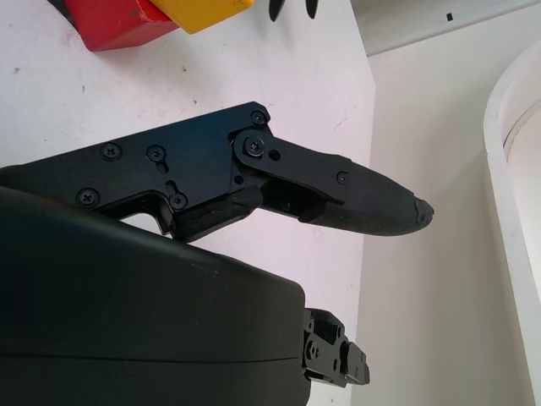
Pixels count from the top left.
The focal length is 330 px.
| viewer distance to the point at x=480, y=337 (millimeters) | 695 |
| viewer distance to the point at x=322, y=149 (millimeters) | 530 |
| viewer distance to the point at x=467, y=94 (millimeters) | 1058 |
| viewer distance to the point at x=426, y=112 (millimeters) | 1093 |
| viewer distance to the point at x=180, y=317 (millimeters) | 63 |
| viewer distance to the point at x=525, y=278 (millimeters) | 558 |
